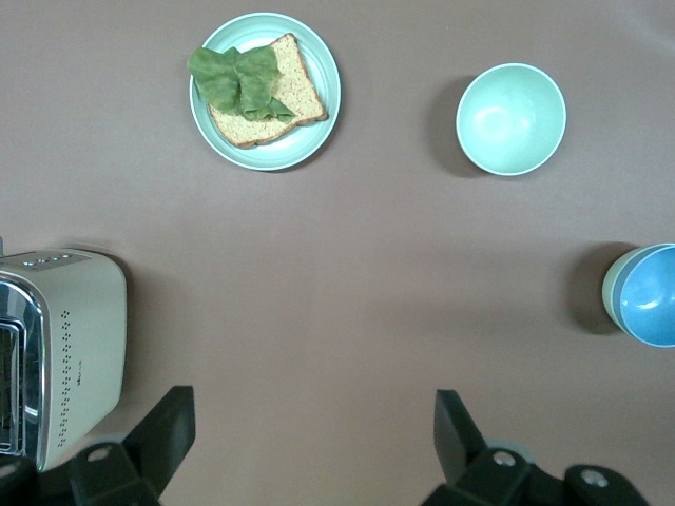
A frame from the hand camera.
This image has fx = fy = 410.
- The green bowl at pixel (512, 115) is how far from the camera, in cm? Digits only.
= 54.3
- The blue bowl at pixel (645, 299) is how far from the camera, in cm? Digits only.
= 56.1
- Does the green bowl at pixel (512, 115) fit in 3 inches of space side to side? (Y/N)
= N
